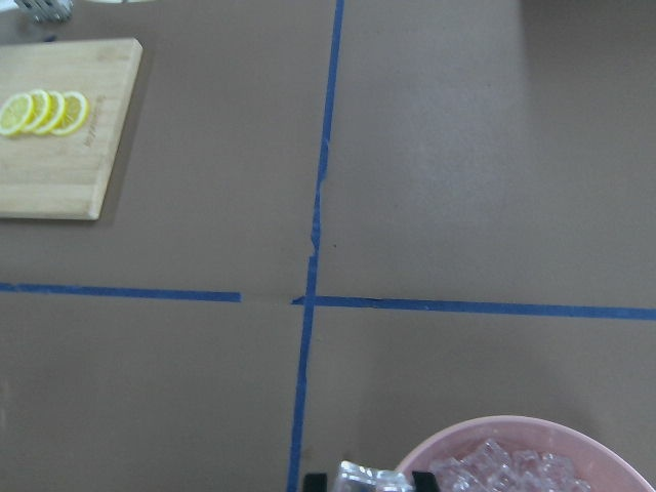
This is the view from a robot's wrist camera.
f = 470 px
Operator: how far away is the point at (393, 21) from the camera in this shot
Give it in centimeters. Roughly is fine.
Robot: 56cm
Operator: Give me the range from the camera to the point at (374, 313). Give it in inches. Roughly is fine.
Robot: 18in
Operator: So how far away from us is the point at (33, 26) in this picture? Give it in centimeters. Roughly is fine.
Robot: 66cm
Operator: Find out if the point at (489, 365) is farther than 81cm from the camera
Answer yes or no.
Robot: no
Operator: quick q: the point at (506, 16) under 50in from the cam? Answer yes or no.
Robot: yes
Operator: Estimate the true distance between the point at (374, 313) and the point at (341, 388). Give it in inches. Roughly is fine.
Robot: 3in
